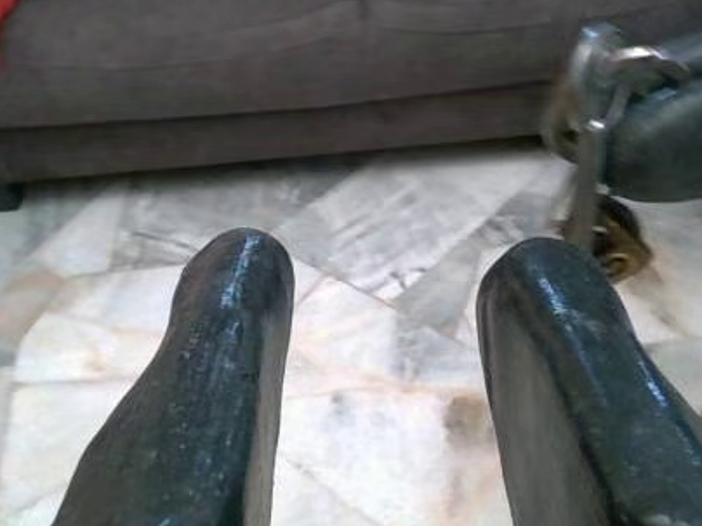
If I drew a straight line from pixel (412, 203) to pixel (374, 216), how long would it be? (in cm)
Around 7.8 centimeters, point to point.
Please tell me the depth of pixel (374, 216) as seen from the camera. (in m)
The depth is 1.327 meters.
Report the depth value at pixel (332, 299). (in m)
Roughly 1.200 meters.
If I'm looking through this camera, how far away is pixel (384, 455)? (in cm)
100.1 centimeters, roughly.
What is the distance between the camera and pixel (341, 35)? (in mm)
Estimated at 1153 millimeters.
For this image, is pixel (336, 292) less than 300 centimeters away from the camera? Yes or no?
yes
